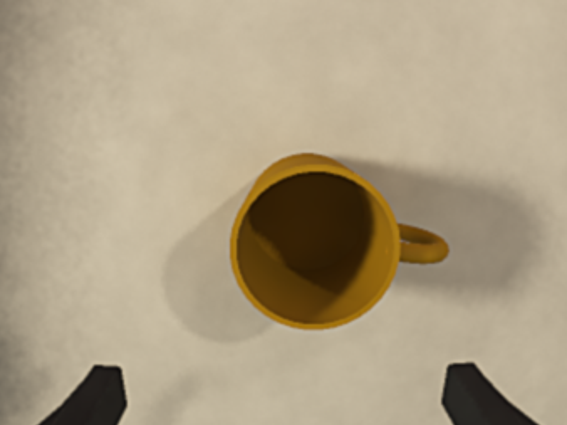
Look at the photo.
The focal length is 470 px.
Can you tell which is nearer the fingertips, the spot at (x=57, y=281) or the mug at (x=321, y=244)?
Closer one's the mug at (x=321, y=244).
Tell me whether the spot at (x=106, y=173) sits left of the fingers.
yes
Along the tool's pointing axis, how far past the tip is the spot at (x=106, y=173) in mm?
189 mm along the approach axis.
